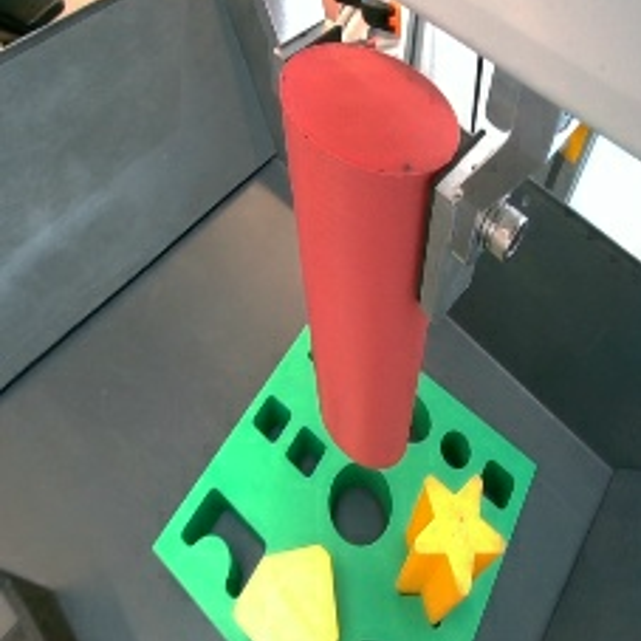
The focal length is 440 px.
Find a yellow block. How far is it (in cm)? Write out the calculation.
Location: (286, 608)
Opposite edges: (235, 615), (333, 605)
Size in pixels = sqrt((333 - 235)**2 + (615 - 605)**2) = 99 px
Actual size ~ 6.4 cm
Distance = focal length * actual size / size in pixels = 440 * 6.4 / 99 = 28.4 cm
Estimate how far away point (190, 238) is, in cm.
54.4
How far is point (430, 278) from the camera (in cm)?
12.9
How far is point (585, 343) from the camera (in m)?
0.411
